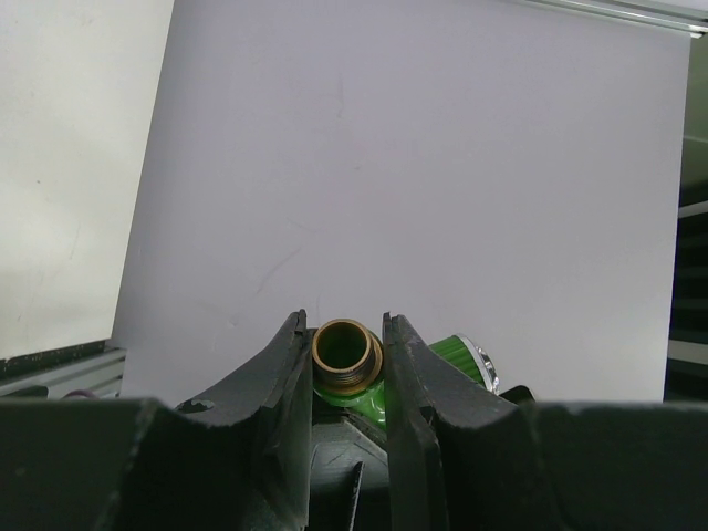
**Question:** Give the depth of the spot at (668,63) relative to the camera. No need to be exact.
**Answer:** The camera is 756 mm from the spot at (668,63).

**Question:** Would you say the spot at (170,335) sits under 1700 mm away from the camera?
**Answer:** Yes.

**Question:** closest to cam between the spot at (326,364) and the spot at (288,220)?
**Answer:** The spot at (326,364) is nearer the lens.

**Question:** Which is nearer to us in this shot, the spot at (574,281) or the spot at (93,66)?
**Answer:** The spot at (93,66) is closest.

**Question:** Distance from the spot at (574,281) to the spot at (288,220)? No need to be exact.
**Answer:** I'd say 499 mm.

**Question:** So how far is the spot at (93,66) from the spot at (618,118)? No need to be exact.
**Answer:** ~804 mm

**Question:** Along the viewing direction, how far away is the spot at (618,118)? No need to be exact.
**Answer:** The spot at (618,118) sits about 750 mm away.

